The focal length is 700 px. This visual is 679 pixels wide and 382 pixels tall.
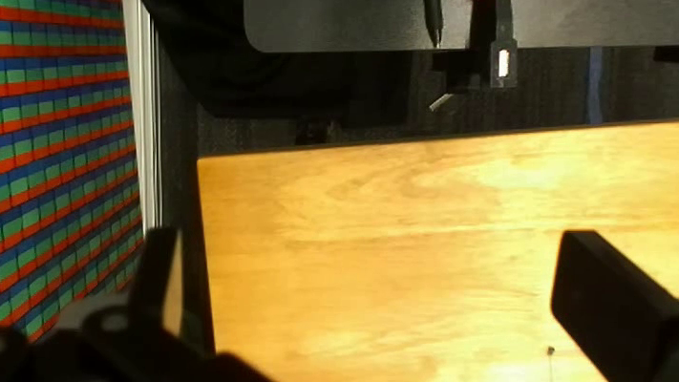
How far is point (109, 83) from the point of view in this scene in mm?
1074

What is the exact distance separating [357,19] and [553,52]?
0.90 meters

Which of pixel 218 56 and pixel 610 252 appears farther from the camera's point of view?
pixel 218 56

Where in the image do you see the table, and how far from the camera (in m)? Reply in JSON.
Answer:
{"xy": [368, 211], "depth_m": 0.463}

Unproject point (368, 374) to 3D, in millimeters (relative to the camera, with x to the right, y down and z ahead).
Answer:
(18, 124, 487)

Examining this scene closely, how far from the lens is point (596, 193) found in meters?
0.46

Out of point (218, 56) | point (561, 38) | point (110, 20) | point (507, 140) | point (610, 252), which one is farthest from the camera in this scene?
point (218, 56)

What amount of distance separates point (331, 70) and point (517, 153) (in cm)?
82.5

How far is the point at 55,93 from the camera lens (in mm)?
886

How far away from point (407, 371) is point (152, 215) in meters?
0.88

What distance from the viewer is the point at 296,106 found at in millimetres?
1267

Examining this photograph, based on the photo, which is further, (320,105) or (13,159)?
(320,105)

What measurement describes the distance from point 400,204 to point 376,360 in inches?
4.25

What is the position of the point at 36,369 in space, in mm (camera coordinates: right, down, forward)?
(-47, 28, 106)

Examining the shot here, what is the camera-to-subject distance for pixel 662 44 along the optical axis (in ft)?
1.81

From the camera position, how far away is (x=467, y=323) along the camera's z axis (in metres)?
0.48

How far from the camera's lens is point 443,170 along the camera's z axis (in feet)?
1.50

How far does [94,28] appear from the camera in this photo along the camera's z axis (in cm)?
101.5
